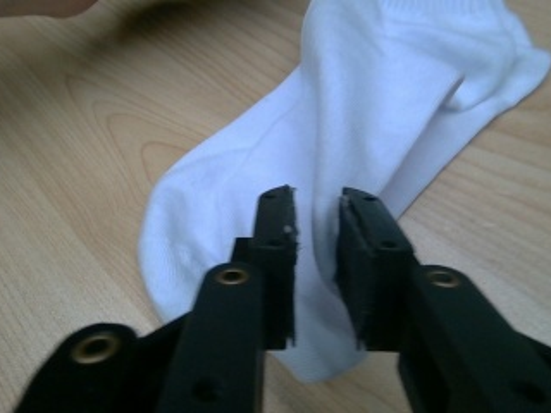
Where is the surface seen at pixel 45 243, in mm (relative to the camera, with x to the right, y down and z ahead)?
(-94, 15, 154)

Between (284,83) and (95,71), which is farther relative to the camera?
(95,71)

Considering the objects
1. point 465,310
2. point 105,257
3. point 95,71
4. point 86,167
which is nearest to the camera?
point 465,310

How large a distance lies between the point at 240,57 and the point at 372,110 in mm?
90

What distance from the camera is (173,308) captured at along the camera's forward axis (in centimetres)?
11.3

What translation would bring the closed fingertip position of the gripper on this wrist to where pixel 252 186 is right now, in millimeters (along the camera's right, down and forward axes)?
(-21, -14, 31)

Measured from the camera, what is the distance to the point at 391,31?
173mm

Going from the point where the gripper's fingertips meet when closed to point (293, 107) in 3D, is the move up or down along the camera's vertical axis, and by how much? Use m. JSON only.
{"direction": "up", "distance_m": 0.051}

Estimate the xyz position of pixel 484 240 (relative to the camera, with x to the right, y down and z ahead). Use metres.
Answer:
(0.074, 0.012, 0.129)

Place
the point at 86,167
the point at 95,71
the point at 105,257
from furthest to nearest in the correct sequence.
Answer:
the point at 95,71 > the point at 86,167 > the point at 105,257

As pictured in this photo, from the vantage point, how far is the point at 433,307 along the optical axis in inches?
2.43

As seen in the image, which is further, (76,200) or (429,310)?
(76,200)

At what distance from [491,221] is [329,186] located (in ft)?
0.220

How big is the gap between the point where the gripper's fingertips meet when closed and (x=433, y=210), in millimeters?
53

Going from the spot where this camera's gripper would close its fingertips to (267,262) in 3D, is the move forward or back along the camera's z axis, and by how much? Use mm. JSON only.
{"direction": "back", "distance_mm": 37}

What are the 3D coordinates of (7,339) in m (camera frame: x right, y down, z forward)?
(-0.096, 0.048, 0.136)

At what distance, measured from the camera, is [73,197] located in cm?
16.4

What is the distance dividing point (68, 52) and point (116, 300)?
15.8cm

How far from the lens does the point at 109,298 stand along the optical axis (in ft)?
0.455

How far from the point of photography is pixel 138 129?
17.8 centimetres

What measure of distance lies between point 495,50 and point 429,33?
2.9 cm

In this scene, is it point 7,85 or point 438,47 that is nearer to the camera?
point 438,47

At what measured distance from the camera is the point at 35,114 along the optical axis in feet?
0.635

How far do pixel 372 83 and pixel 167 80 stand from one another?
0.348 feet

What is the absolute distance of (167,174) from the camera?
159mm

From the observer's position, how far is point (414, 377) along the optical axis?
0.068m

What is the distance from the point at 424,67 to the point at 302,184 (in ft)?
0.225
